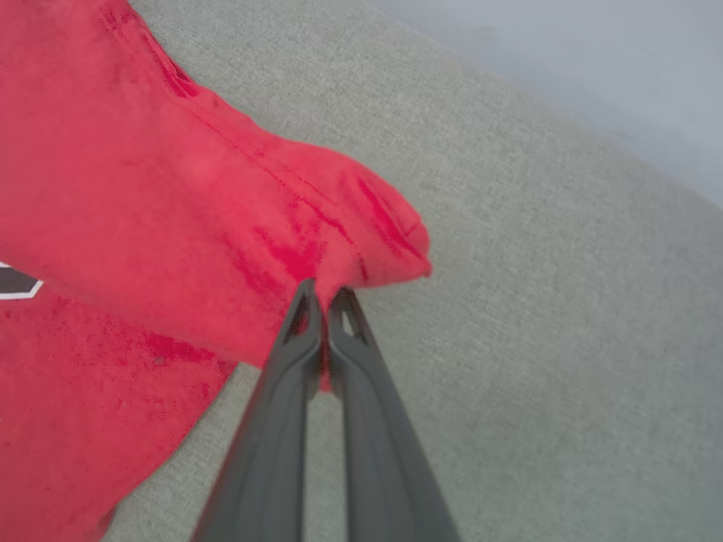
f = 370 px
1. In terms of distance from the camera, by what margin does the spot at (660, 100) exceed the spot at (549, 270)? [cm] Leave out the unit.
12.8
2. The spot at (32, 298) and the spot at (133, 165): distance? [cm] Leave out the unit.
7.9
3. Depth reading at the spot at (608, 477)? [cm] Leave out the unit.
19.4
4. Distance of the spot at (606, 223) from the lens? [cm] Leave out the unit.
22.7
